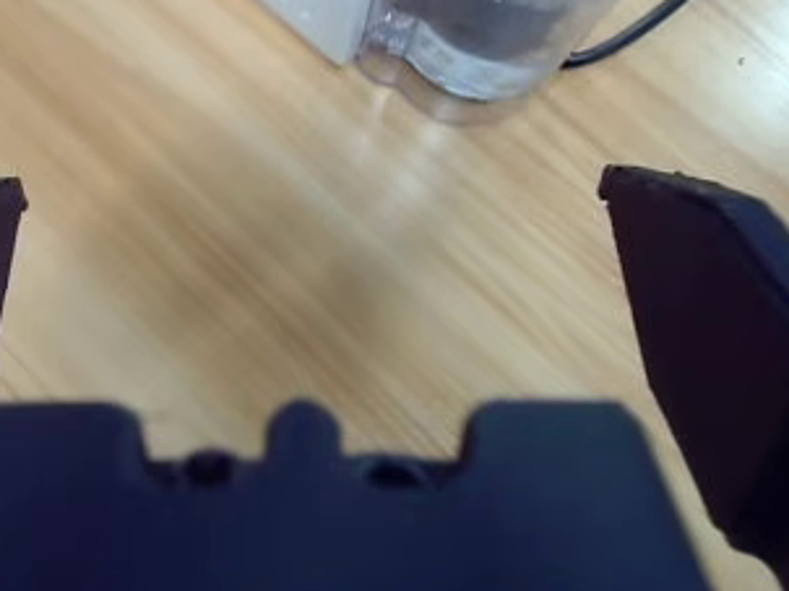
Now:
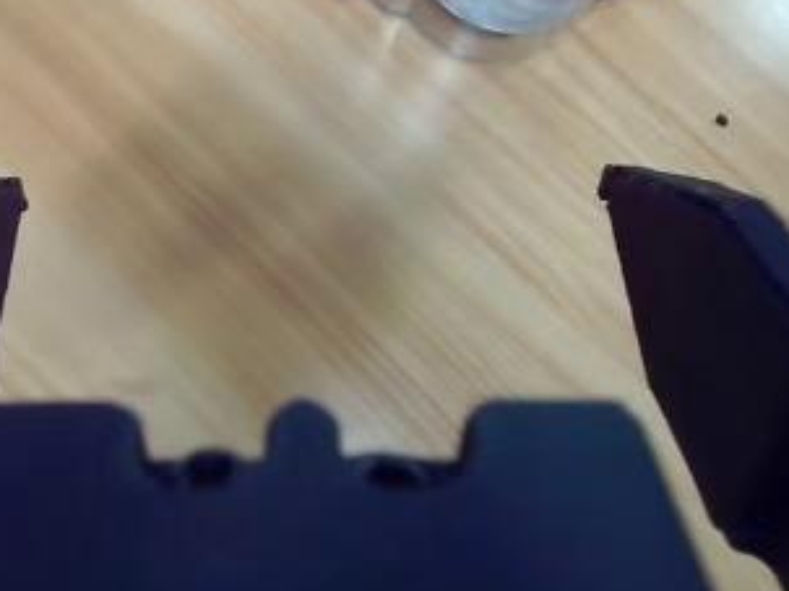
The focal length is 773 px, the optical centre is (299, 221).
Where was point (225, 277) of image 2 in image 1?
[233, 317]
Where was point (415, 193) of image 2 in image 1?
[404, 242]
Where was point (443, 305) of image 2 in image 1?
[432, 343]
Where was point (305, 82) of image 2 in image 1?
[305, 144]
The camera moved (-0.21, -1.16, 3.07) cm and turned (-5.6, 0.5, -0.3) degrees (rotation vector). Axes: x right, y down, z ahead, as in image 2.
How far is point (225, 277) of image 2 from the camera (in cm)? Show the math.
Same point in image 1: (233, 317)
Lens distortion: small
Without the rotation = (233, 317) rotated by (5.6, -0.5, 0.3) degrees = (226, 241)
Parallax in y = 241 - 277 = -36 px
Pixels from centre = 241 - 221 = 20 px
Depth = (focal length × move down - pixels from centre × move ahead) / parallax = (773 × (-1.16) - 20 × 3.07) / (-36) = (-896.68 - 61.4) / (-36) = -958.08 / (-36) = 26.6 cm
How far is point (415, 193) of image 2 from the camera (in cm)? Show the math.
Same point in image 1: (404, 242)
Lens distortion: small
Without the rotation = (404, 242) rotated by (5.6, -0.5, 0.3) degrees = (397, 167)
Parallax in y = 167 - 193 = -26 px
Pixels from centre = 167 - 221 = -54 px
Depth = (focal length × move down - pixels from centre × move ahead) / parallax = (773 × (-1.16) - (-54) × 3.07) / (-26) = (-896.68 - (-165.78)) / (-26) = -730.9 / (-26) = 28.1 cm
